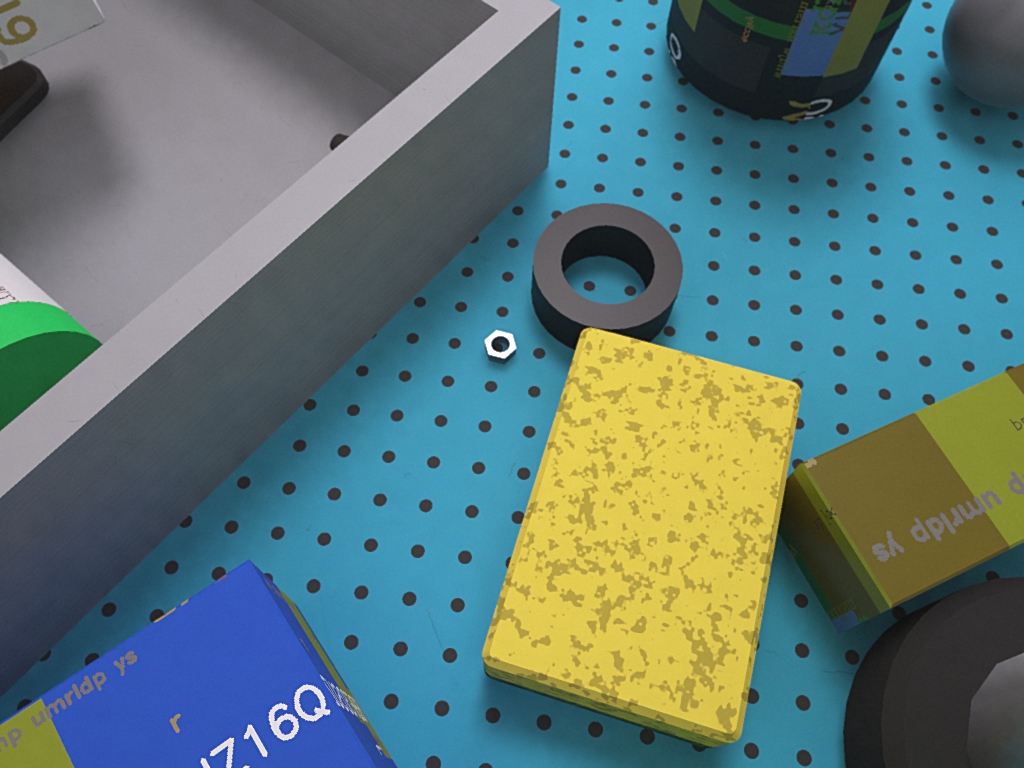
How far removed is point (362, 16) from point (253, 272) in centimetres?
14.5

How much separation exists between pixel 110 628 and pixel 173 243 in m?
0.14

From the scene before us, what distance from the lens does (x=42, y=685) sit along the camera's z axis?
9.88 inches

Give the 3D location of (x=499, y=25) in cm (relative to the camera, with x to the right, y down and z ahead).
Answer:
(-0.4, -11.0, 26.5)

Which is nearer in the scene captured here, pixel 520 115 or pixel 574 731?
pixel 574 731

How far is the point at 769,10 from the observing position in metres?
0.30

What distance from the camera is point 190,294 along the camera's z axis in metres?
0.22

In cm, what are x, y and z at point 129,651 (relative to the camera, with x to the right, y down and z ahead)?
(-8.9, 6.2, 20.0)

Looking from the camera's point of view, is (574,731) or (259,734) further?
(574,731)

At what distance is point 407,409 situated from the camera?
29.0 centimetres

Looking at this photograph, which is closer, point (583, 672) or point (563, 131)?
point (583, 672)

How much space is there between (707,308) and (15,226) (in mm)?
254

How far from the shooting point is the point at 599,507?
9.70 inches

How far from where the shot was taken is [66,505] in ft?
0.72

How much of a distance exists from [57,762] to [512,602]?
112 mm

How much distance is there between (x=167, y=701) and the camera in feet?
0.64

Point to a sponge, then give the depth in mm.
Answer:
[648,540], 242 mm

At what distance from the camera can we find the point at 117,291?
30.5 centimetres
